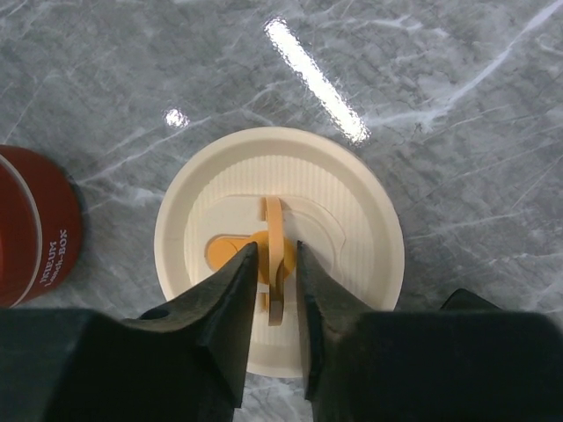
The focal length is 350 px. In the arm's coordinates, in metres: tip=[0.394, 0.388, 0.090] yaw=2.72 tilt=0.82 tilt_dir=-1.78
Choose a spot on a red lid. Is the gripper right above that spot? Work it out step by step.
Red lid: at (18, 229)
Where the gripper would land: (275, 251)
Gap right in the picture: about -0.160 m
Gap up in the picture: about 0.003 m
Picture right, in the arm's axes = (cos(yaw), sin(yaw)) = (cos(2.72), sin(2.72)) = (-0.912, 0.409)
Picture up, in the arm's axes = (-sin(yaw), cos(yaw)) = (-0.409, -0.912)
Move = gap right * picture right + gap up * picture up = -0.160 * (-0.912, 0.409) + 0.003 * (-0.409, -0.912) = (0.145, -0.068) m
New position = tip + move = (0.394, 0.388) + (0.145, -0.068) = (0.539, 0.320) m
Distance to move = sqrt(0.145^2 + (-0.068)^2) = 0.160 m
Lined up (within 0.02 m)? 0.160 >= 0.02, so no
